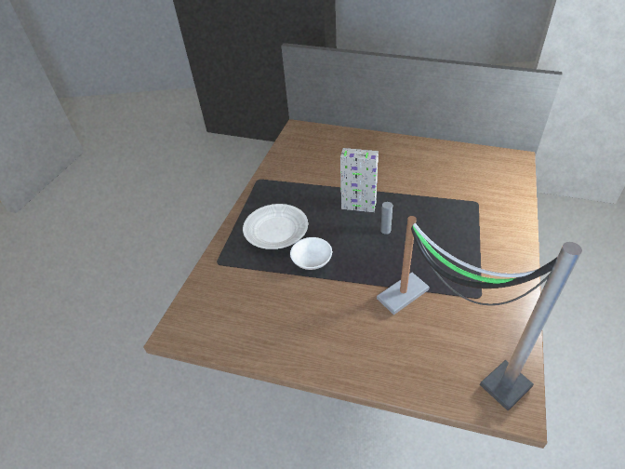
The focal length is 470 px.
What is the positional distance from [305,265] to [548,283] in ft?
1.887

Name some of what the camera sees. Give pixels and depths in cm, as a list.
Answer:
- cylinder (386, 218): 111.6 cm
- bowl (311, 253): 112.0 cm
- box (358, 180): 114.8 cm
- plate (275, 226): 119.3 cm

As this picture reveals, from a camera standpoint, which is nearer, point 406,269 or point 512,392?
point 512,392

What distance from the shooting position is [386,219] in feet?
3.670

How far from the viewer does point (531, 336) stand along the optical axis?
0.714m

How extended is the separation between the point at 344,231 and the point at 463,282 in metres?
0.418

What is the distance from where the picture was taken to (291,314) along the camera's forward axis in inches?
39.69

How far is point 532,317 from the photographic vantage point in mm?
692

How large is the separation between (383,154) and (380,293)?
535 millimetres

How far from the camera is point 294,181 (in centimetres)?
132.6

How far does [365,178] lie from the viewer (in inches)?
44.86

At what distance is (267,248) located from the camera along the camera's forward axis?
1.120m

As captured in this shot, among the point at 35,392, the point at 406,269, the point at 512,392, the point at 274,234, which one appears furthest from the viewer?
the point at 35,392

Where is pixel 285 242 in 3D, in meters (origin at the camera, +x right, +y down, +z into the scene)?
(-0.065, 0.019, 1.143)

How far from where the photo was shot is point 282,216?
1216 mm

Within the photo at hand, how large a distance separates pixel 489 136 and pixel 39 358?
1799 millimetres

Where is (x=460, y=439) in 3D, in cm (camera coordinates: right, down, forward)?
(48.7, 67.3, 150.5)

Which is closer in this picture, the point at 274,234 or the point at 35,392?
the point at 274,234
